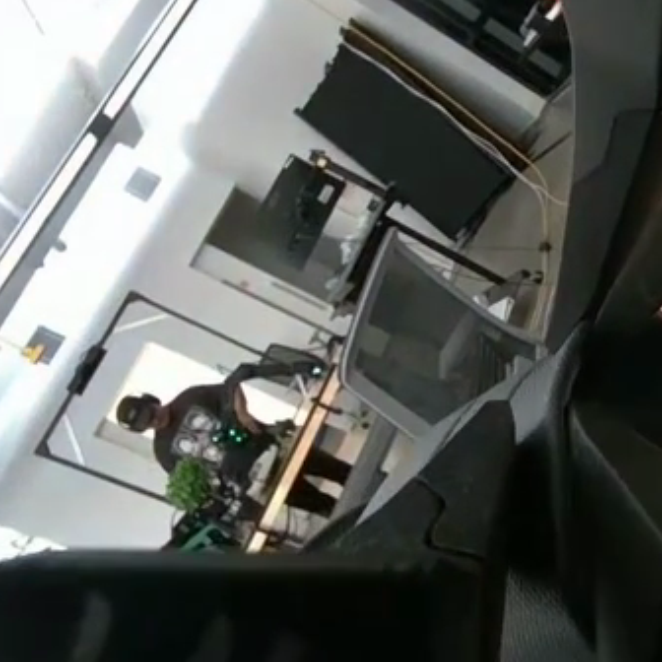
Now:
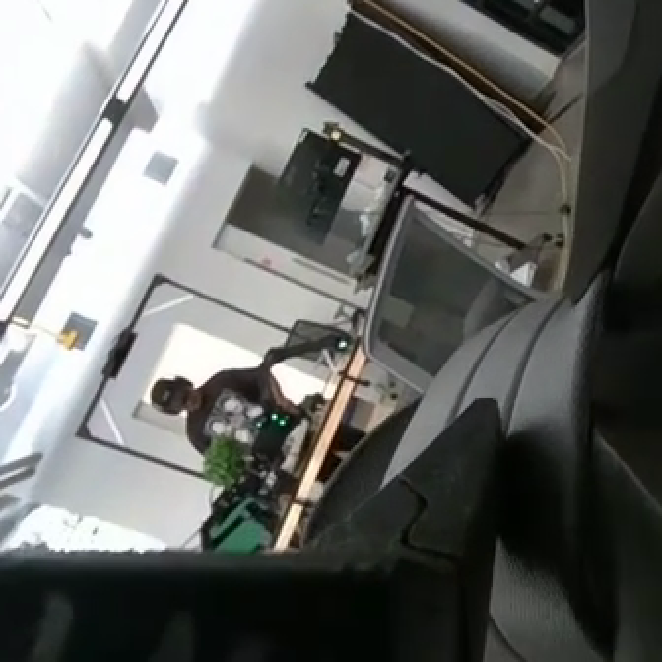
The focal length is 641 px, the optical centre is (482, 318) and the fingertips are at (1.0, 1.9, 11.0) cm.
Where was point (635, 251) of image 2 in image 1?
[612, 309]
